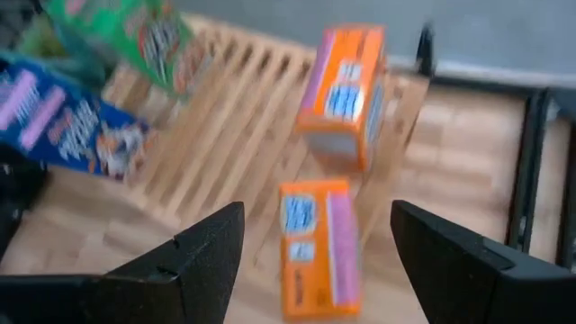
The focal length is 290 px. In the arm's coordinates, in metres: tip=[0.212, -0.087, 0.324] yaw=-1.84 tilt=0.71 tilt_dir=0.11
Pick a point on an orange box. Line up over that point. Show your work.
Orange box: pixel (319, 246)
Where the gripper would land: (343, 223)
Gap right in the image ≈ -0.013 m
Gap up in the image ≈ -0.012 m
Image right, in the arm's axes = (cos(yaw), sin(yaw)) = (cos(-1.84), sin(-1.84)) = (-0.266, -0.964)
Image up, in the arm's axes = (-sin(yaw), cos(yaw)) = (0.964, -0.266)
Move = gap right · image right + gap up · image up = -0.013 · (-0.266, -0.964) + (-0.012) · (0.964, -0.266) = (-0.008, 0.016) m
New position = tip + move = (0.212, -0.087) + (-0.008, 0.016) = (0.204, -0.071) m
Length of the move = √((-0.008)² + 0.016²) = 0.018 m
Lined up before moving (within 0.02 m)? 0.018 < 0.02, so yes
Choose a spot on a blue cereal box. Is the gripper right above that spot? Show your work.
Blue cereal box: pixel (67, 129)
Where the gripper would land: (343, 223)
Gap right in the image ≈ -0.243 m
Gap up in the image ≈ 0.088 m
Image right, in the arm's axes = (cos(yaw), sin(yaw)) = (cos(-1.84), sin(-1.84)) = (-0.266, -0.964)
Image up, in the arm's axes = (-sin(yaw), cos(yaw)) = (0.964, -0.266)
Move = gap right · image right + gap up · image up = -0.243 · (-0.266, -0.964) + 0.088 · (0.964, -0.266) = (0.149, 0.211) m
New position = tip + move = (0.212, -0.087) + (0.149, 0.211) = (0.361, 0.124) m
Length of the move = √(0.149² + 0.211²) = 0.258 m
Lined up (within 0.02 m)? 0.258 ≥ 0.02, so no
